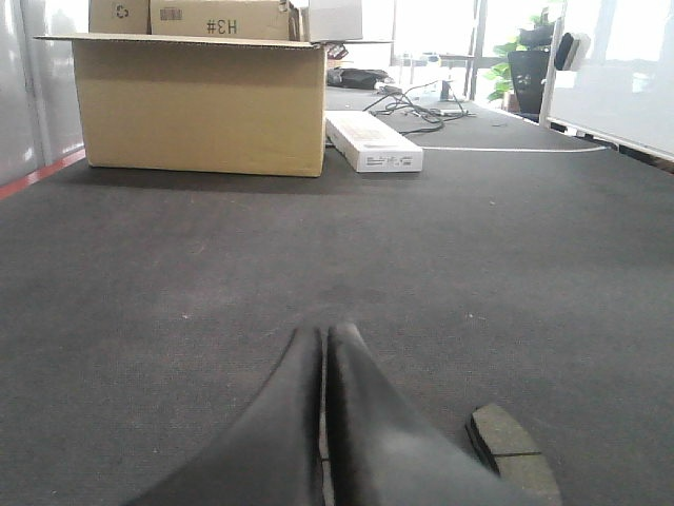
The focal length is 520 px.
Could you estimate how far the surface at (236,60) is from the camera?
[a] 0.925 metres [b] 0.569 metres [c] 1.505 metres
[a] 0.925 metres
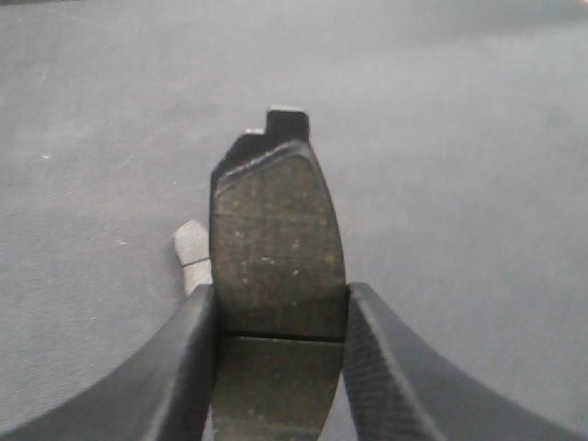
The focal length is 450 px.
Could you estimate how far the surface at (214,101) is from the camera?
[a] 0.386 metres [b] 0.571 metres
[b] 0.571 metres
